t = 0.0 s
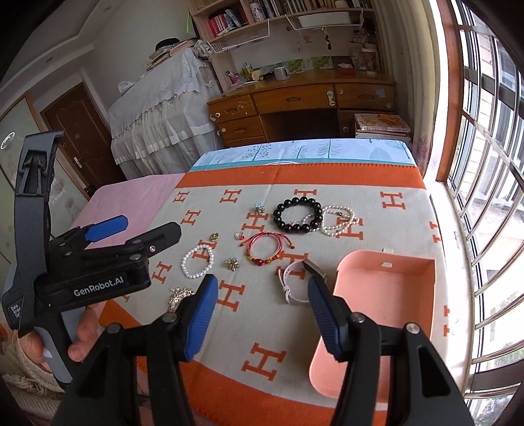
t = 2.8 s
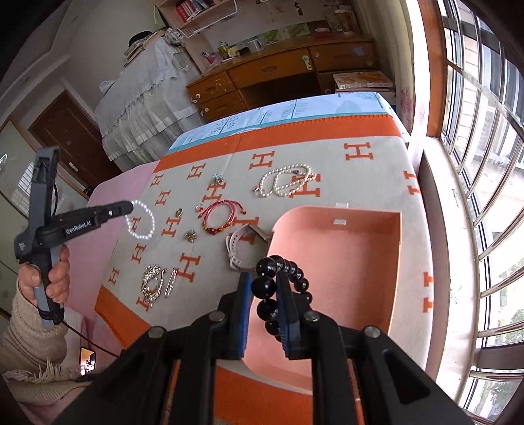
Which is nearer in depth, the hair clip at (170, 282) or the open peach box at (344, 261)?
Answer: The open peach box
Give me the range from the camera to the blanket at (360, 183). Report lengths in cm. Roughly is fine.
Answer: 25 cm
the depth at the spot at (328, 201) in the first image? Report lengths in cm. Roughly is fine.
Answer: 36 cm
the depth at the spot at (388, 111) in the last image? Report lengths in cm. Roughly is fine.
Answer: 31 cm
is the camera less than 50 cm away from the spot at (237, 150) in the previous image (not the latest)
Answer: No
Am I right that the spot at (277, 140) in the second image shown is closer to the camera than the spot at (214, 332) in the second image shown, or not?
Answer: No
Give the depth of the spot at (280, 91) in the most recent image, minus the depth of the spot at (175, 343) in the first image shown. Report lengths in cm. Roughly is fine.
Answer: 108 cm
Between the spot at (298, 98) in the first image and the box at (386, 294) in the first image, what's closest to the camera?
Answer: The box at (386, 294) in the first image
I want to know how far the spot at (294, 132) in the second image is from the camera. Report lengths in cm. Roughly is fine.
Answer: 37 cm
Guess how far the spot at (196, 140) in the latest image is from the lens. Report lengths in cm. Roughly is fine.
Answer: 55 cm
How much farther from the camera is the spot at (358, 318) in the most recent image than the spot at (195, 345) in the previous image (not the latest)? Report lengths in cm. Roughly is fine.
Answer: 10 cm
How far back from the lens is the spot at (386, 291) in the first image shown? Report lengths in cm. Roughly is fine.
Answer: 22 cm
